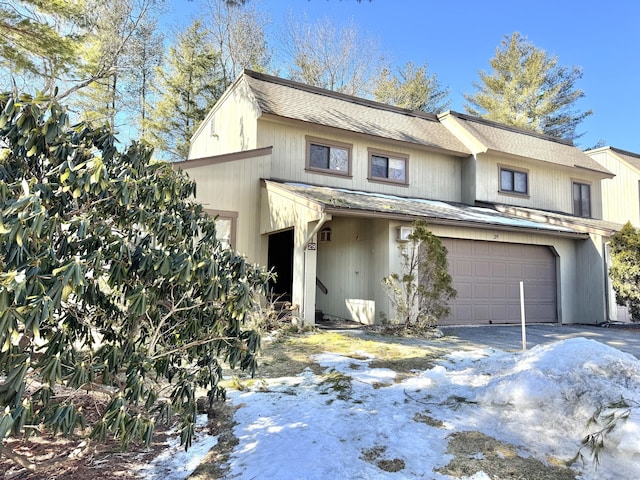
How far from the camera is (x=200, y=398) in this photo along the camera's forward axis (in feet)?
14.4

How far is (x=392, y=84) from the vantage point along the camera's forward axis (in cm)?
2570

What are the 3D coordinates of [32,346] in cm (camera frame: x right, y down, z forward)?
(-165, 61, 231)

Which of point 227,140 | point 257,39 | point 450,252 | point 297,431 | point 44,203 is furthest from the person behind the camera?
point 257,39

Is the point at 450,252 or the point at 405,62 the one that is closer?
the point at 450,252

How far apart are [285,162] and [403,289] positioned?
15.6 feet

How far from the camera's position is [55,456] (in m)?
3.19

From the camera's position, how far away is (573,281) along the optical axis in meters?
11.5

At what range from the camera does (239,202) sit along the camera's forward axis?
1015cm

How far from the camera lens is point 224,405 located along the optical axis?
4207mm

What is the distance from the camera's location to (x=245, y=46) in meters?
23.0

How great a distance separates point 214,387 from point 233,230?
7011 millimetres

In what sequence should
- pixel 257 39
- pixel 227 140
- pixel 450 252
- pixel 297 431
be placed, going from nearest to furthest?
1. pixel 297 431
2. pixel 450 252
3. pixel 227 140
4. pixel 257 39

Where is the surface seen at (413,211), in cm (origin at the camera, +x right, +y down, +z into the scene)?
(220, -67, 948)

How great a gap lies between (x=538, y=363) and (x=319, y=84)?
21.9 m

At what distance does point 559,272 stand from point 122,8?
2015cm

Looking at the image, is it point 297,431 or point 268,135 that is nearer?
point 297,431

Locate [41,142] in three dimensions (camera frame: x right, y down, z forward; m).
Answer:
(-1.85, -0.65, 2.68)

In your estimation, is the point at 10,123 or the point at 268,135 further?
the point at 268,135

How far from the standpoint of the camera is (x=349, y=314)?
10.4 meters

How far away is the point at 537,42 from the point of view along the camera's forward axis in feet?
91.8

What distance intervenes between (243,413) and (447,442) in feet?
6.27

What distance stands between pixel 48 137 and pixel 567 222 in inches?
519
